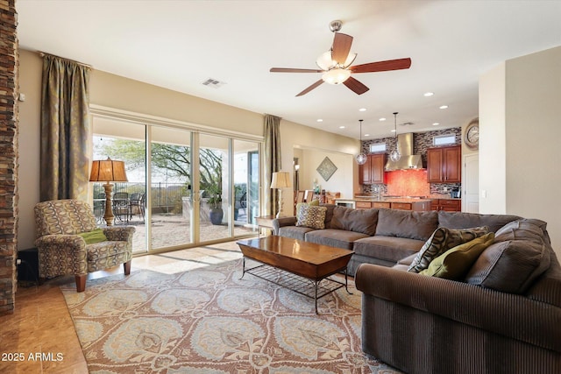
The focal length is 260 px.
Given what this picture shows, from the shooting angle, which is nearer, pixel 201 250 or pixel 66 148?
pixel 66 148

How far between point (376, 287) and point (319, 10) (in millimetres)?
2540

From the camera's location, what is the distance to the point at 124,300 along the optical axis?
8.71 ft

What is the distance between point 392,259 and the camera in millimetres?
3033

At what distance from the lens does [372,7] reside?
245 centimetres

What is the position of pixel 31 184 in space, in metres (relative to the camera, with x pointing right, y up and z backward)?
(-3.25, 0.03, -3.32)

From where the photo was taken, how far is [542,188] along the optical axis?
3.28 m

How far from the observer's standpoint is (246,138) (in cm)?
585

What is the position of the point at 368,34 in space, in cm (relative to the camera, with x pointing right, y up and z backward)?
(100, 173, -289)

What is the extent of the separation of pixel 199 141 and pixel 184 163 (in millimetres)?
529

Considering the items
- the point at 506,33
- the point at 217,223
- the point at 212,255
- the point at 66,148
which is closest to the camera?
the point at 506,33

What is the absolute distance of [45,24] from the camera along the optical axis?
2748 millimetres

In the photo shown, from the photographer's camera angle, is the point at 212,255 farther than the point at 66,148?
Yes

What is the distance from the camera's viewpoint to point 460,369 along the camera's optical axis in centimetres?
138

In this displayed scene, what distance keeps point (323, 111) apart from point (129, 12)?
13.6 ft

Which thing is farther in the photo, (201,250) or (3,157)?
(201,250)

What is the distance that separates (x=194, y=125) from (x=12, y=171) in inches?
114

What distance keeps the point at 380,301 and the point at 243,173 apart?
469 cm

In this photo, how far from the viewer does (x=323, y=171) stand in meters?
10.6

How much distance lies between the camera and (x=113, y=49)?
10.6 feet

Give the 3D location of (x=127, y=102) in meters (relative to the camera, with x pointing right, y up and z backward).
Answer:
(-2.48, 1.36, -4.14)

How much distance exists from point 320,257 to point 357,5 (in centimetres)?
247

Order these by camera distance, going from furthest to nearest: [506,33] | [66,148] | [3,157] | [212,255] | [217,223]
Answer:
1. [217,223]
2. [212,255]
3. [66,148]
4. [506,33]
5. [3,157]
